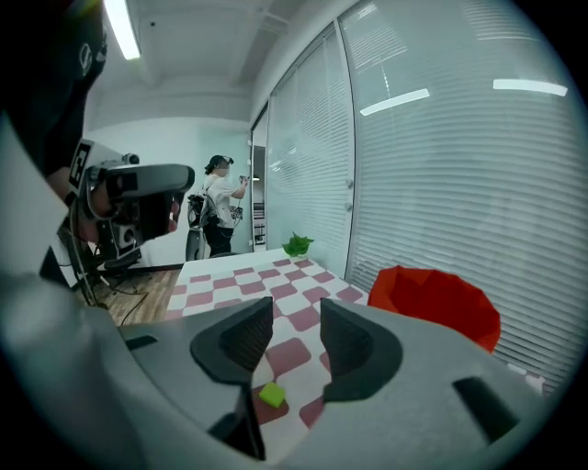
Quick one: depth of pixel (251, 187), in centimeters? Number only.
231.5
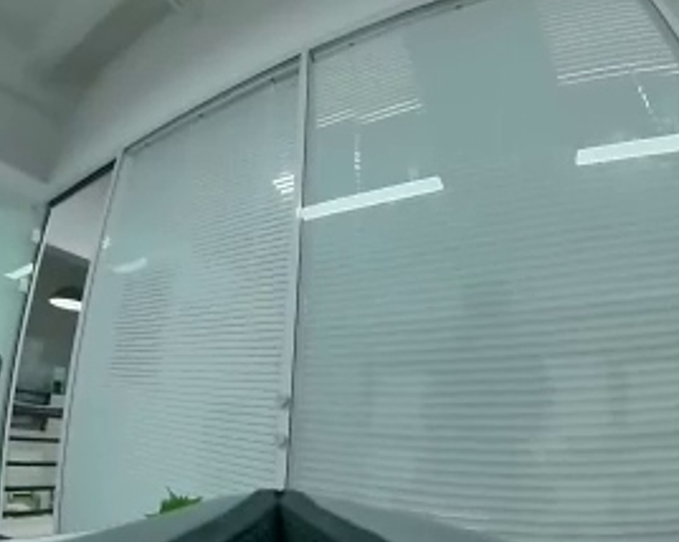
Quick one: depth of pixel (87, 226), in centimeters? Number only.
231.9
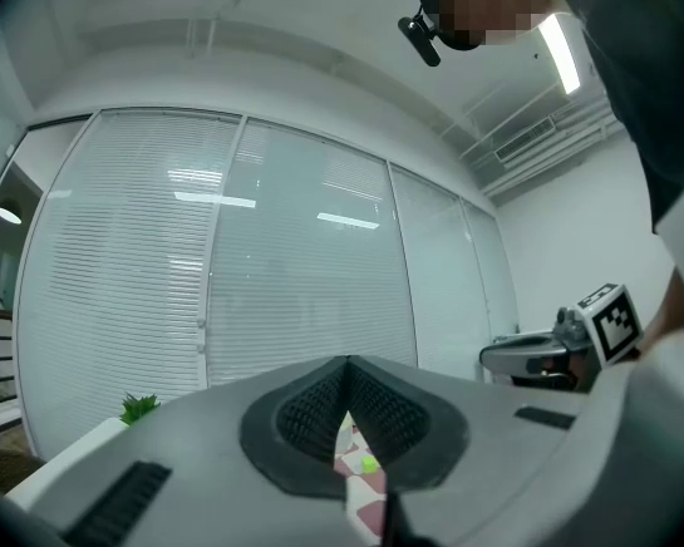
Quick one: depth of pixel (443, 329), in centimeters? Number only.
127.1
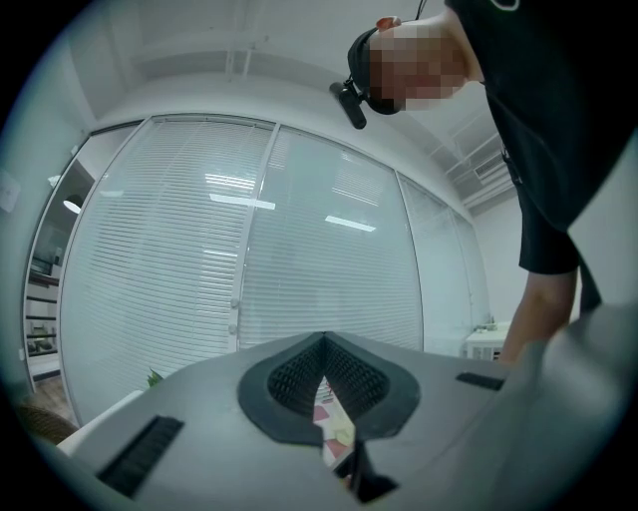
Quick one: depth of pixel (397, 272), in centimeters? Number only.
91.5
